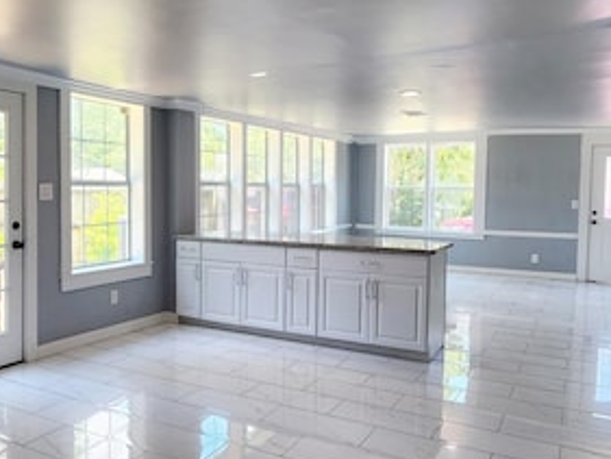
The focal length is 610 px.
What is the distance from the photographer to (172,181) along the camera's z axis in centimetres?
539

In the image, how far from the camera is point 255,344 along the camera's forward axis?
192 inches

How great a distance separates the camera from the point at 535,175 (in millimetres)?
8450

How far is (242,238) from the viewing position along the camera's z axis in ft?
17.5

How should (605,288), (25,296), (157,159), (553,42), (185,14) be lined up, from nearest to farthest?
(185,14)
(553,42)
(25,296)
(157,159)
(605,288)

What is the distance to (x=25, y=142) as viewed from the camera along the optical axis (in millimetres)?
4059

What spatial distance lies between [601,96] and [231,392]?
404 centimetres

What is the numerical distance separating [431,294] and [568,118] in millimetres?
3662

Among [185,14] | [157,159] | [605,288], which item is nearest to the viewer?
[185,14]

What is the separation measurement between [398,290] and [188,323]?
1.99 m

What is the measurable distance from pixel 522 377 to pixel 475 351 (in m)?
0.63

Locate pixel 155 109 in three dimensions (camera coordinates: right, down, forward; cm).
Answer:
(-133, -105, 528)

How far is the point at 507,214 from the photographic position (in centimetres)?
863

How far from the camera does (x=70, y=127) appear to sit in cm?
445

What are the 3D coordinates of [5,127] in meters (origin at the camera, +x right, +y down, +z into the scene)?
(-2.02, -0.69, 3.95)

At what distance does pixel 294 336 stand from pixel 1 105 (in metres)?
2.78

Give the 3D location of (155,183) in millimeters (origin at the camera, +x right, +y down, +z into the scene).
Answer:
(-1330, -403, 5296)

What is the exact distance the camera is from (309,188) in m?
8.15

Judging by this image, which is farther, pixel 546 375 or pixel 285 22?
pixel 546 375

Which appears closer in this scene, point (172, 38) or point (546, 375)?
point (172, 38)

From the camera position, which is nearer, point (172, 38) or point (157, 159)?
point (172, 38)

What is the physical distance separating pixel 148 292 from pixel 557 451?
3445 mm

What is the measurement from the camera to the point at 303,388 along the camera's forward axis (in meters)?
3.86
